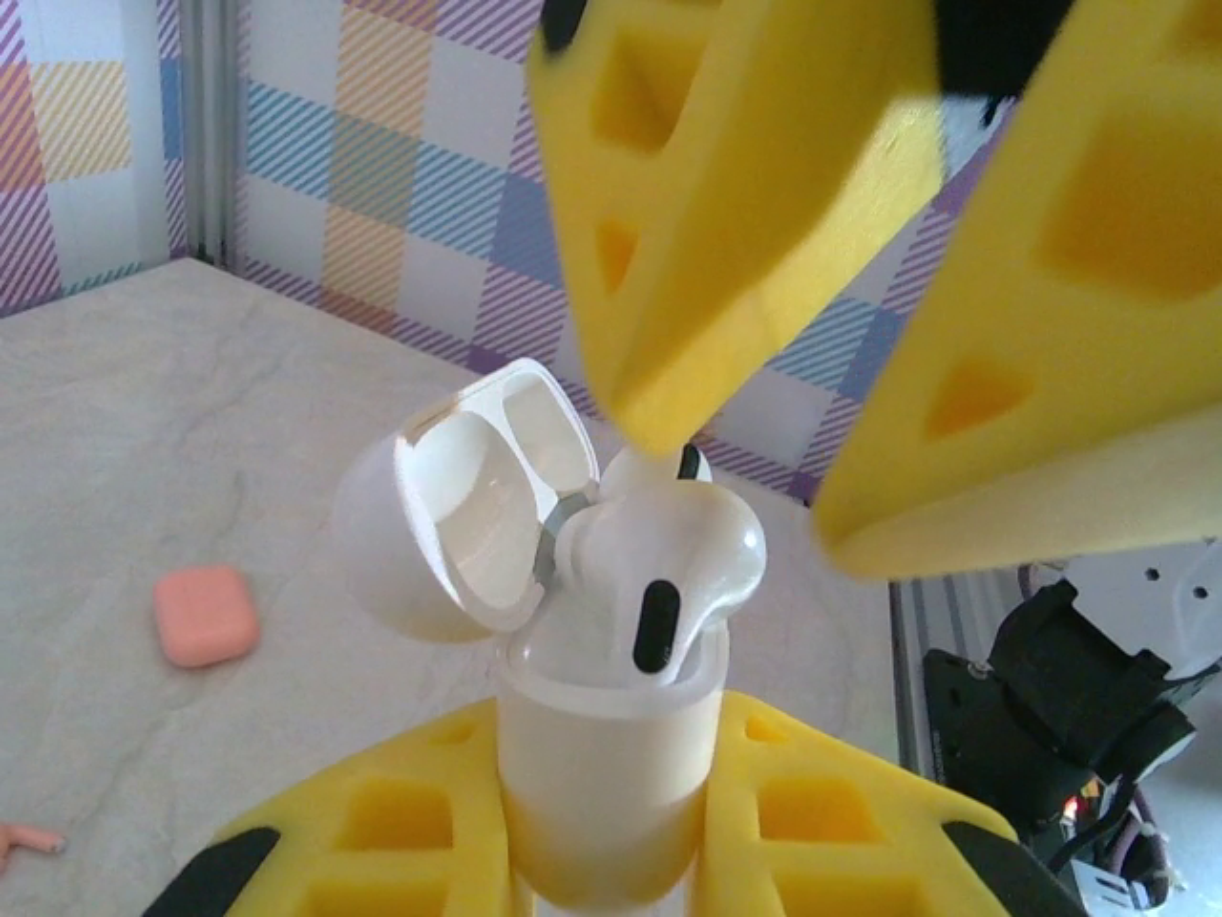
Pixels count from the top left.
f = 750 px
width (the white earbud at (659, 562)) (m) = 0.017
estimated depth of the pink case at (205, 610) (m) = 0.378
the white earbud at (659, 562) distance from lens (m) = 0.066
